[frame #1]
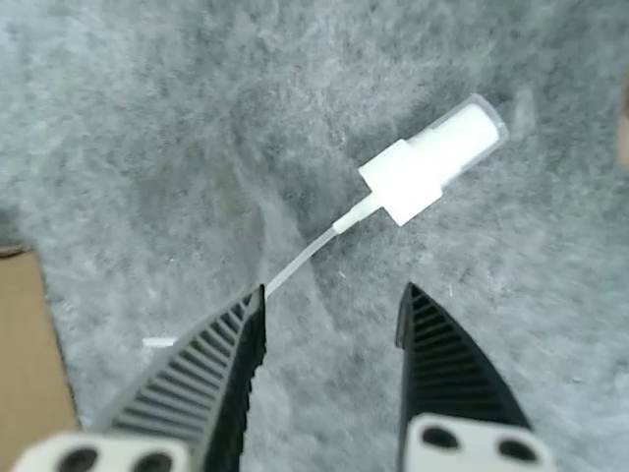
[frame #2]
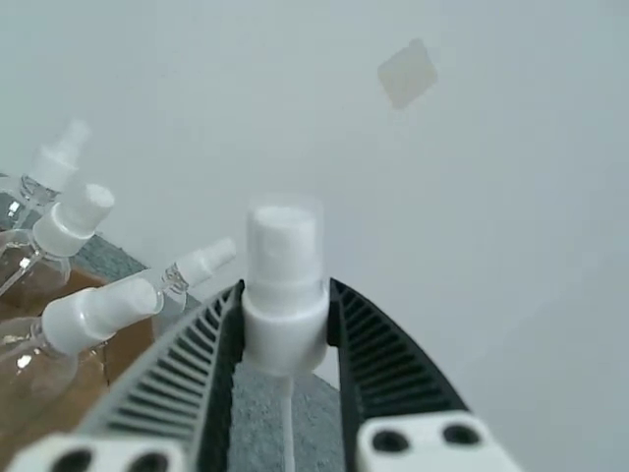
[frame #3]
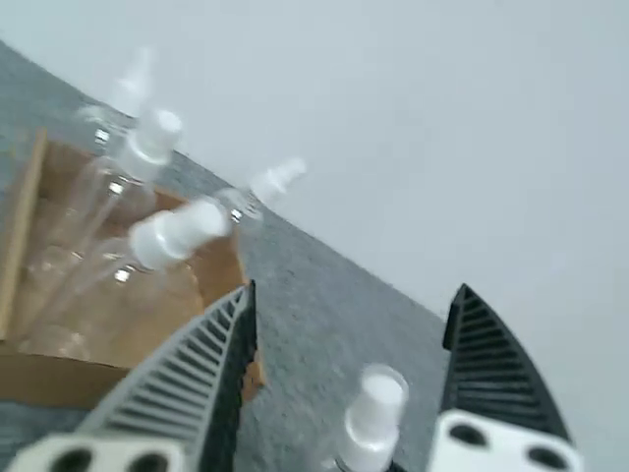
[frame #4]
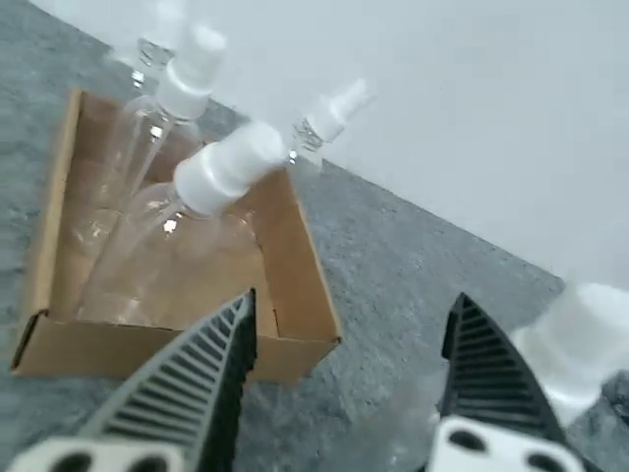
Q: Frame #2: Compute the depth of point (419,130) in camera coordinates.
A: 49.8 centimetres.
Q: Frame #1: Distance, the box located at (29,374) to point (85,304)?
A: 3.6 centimetres.
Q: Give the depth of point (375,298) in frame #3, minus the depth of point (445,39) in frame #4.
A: 14.4 centimetres.
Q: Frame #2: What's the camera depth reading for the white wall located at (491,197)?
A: 57.0 centimetres.
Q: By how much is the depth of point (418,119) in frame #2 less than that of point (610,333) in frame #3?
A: 20.7 centimetres.
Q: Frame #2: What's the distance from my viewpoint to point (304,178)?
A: 48.9 centimetres.
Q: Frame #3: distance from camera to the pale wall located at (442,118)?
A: 51.4 centimetres.
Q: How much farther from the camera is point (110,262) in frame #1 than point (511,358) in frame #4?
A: 8.6 centimetres.
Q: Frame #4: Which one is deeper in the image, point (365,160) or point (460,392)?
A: Point (365,160).
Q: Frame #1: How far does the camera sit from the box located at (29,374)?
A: 18.1 centimetres.
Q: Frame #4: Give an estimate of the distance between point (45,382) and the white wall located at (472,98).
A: 47.5 centimetres.
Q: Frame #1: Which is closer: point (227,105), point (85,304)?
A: Point (227,105).
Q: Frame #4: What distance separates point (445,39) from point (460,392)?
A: 44.0 centimetres.
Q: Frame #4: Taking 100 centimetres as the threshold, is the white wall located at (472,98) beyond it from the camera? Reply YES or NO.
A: NO.
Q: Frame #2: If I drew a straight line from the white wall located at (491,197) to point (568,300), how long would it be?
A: 23.7 centimetres.
